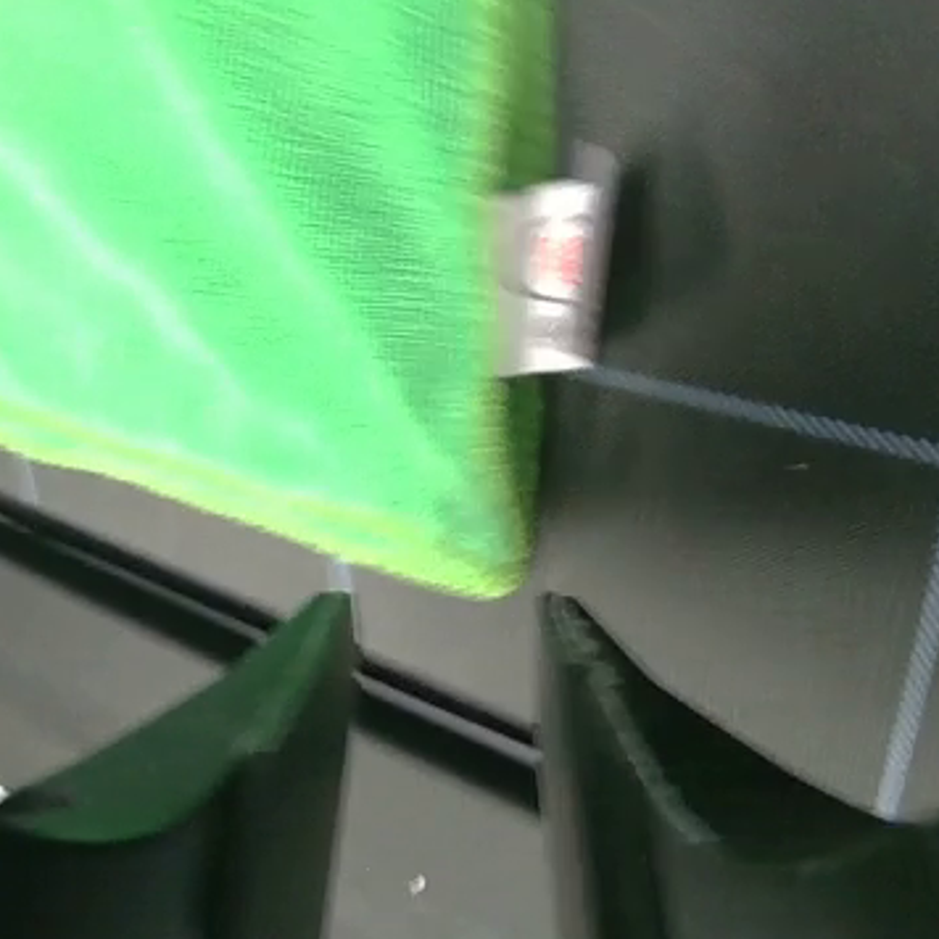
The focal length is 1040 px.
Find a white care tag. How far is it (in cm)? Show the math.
Location: (552, 225)
Edge pixels: (556, 180), (556, 370)
Size in pixels = 370 - 180 = 190 px
True size ≈ 2.6 cm
Distance from the camera = focal length · true size / size in pixels = 1040 · 2.6 / 190 = 14.2 cm
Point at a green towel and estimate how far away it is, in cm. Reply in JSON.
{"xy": [106, 159], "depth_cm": 18.9}
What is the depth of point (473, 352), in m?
0.157
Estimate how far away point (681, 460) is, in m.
0.143
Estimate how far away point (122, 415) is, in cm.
22.2
